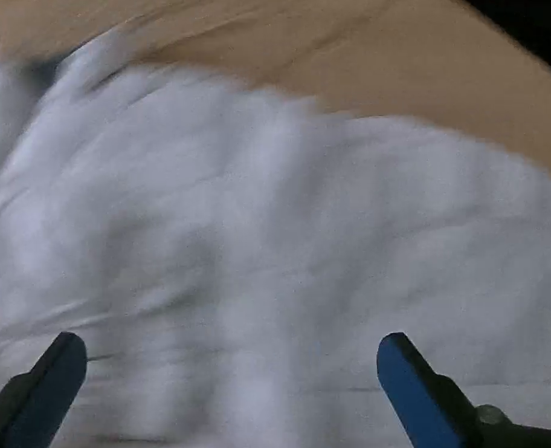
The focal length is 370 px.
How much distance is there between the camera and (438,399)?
0.242ft

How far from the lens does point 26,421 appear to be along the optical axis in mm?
58

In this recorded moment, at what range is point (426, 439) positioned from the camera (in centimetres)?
7.2

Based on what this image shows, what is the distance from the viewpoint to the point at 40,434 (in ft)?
0.204
